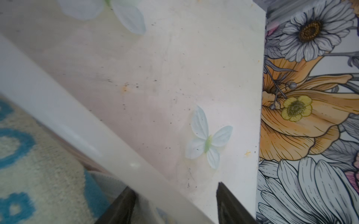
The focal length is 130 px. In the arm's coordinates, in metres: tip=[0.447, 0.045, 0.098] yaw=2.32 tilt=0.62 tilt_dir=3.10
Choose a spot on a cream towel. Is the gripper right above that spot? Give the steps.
Cream towel: pixel (38, 155)
Going straight down, the gripper lands at: (145, 155)
Offset right in the picture ≈ -0.082 m
Offset up in the picture ≈ 0.030 m
Picture right, in the arm's axes = (cos(yaw), sin(yaw)) = (cos(2.32), sin(2.32)) = (-0.681, 0.732)
Picture up, in the arm's axes = (-sin(yaw), cos(yaw)) = (-0.732, -0.681)
Move = offset right * picture right + offset up * picture up = -0.082 * (-0.681, 0.732) + 0.030 * (-0.732, -0.681) = (0.034, -0.080) m
New position = tip + move = (0.447, 0.045) + (0.034, -0.080) = (0.481, -0.035) m
Length of the move = sqrt(0.034^2 + (-0.080)^2) = 0.087 m
Lined up (within 0.02 m)? 0.087 >= 0.02, so no
